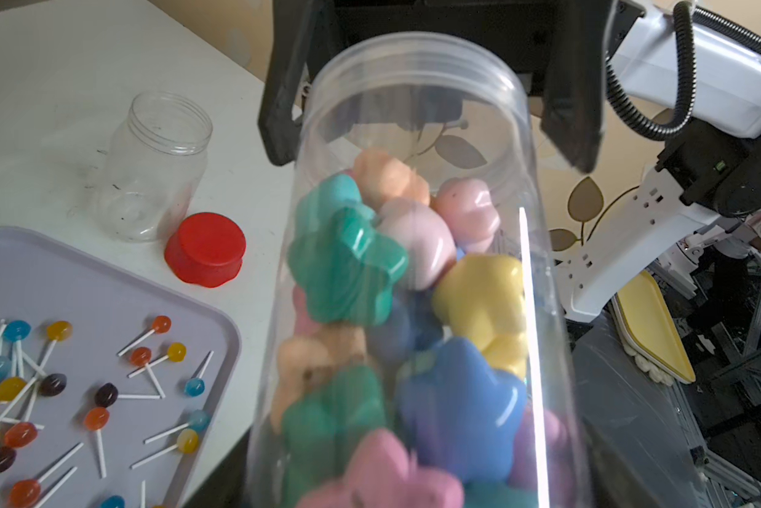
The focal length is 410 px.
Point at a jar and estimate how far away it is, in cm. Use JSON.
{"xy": [154, 165], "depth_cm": 34.8}
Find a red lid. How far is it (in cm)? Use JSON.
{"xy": [208, 242], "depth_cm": 41.4}
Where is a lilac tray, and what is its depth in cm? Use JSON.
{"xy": [3, 273], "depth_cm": 32.1}
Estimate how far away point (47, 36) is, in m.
0.49
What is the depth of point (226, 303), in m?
0.42
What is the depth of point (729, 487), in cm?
76.4
